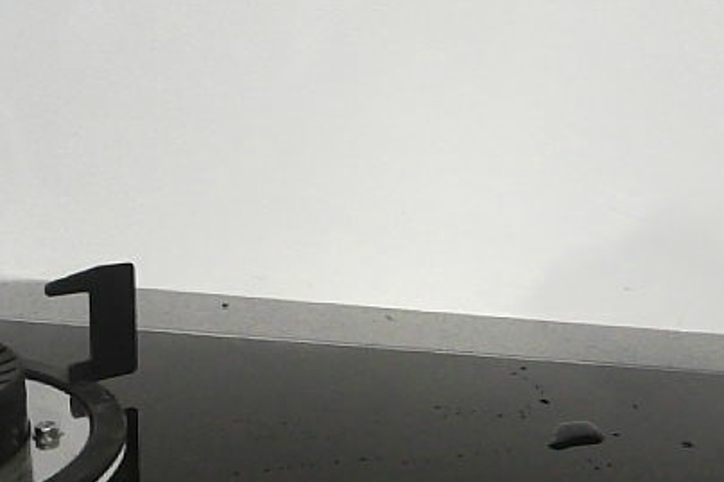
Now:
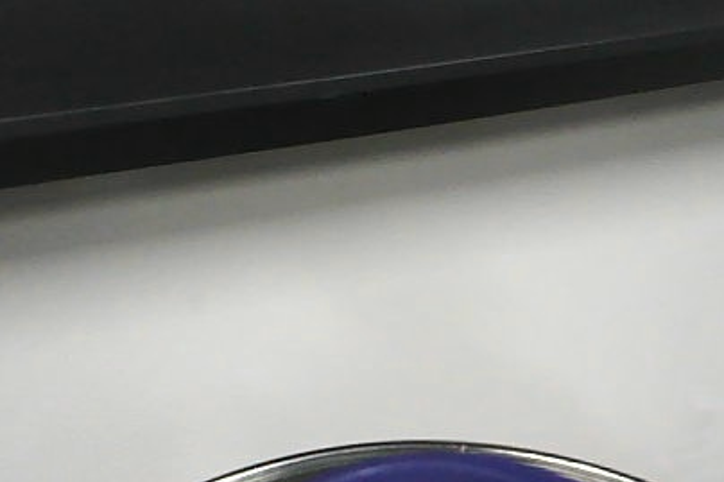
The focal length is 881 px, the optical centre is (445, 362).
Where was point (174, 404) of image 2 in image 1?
[524, 16]
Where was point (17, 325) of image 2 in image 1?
out of view
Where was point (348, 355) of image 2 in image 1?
[663, 19]
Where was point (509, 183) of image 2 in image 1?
out of view
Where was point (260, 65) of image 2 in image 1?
out of view
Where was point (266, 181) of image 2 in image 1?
out of view
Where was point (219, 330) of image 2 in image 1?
out of view
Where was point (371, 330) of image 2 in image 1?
[687, 2]
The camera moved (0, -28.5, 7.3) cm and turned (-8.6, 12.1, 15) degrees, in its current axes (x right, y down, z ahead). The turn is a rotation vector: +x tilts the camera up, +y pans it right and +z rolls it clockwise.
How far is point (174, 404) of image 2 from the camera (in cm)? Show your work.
In image 1: (524, 16)
Lens distortion: small
With the camera's turn undone = (524, 16) rotated by (8.6, -12.1, -15) degrees = (218, -137)
Disparity in y = -137 − 404 = -541 px
Pixels from centre = -137 − 362 = -499 px
Depth = (focal length × move down − pixels from centre × move ahead) / disparity = (881 × (-28.5) − (-499) × 7.3) / (-541) = (-25108.5 − (-3642.7)) / (-541) = -21465.8 / (-541) = 39.7 cm
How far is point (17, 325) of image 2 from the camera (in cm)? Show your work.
In image 1: out of view, so can't triangulate
Depth ≈ 36.2 cm
